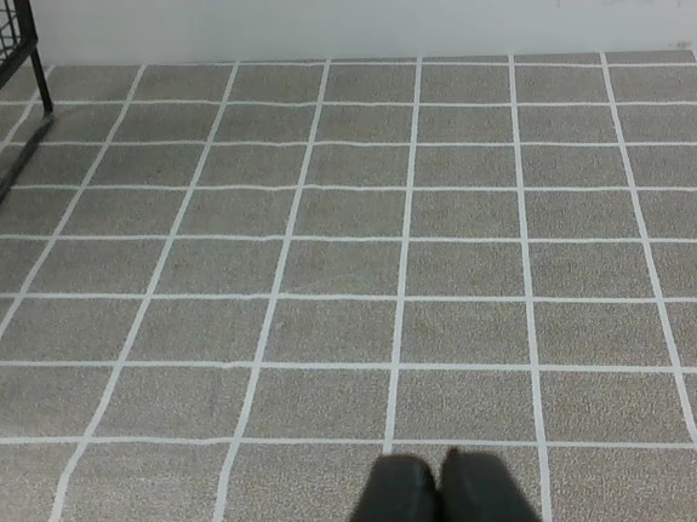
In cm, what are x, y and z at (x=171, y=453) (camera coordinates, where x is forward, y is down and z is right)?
(35.7, 6.2, -5.7)

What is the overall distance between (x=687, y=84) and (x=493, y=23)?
0.347 feet

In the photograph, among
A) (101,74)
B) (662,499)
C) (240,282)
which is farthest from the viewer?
(101,74)

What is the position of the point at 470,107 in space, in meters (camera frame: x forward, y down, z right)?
(0.549, -0.077, 0.062)

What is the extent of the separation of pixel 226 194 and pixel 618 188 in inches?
6.87

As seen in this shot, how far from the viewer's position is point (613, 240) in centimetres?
44.7

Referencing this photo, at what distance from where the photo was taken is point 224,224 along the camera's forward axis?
0.471 meters

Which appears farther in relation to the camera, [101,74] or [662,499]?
[101,74]

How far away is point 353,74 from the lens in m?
0.586

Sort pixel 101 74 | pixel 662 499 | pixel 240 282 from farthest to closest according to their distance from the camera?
pixel 101 74
pixel 240 282
pixel 662 499

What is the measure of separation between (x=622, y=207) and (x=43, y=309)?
9.50 inches

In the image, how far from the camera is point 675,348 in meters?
0.389

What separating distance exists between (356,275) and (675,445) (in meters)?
0.143

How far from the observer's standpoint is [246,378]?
387 millimetres

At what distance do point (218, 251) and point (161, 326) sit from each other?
0.053m

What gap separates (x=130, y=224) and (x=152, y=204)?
1.7 cm

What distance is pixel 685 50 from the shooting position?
0.590 m

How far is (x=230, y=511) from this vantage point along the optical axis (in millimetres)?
336

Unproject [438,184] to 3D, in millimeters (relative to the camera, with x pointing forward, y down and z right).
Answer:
(490, -34, 40)

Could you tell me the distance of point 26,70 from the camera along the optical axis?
23.72 inches

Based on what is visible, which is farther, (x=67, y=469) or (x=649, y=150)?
(x=649, y=150)

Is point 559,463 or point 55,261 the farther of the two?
point 55,261

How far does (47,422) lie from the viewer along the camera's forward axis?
37.4cm
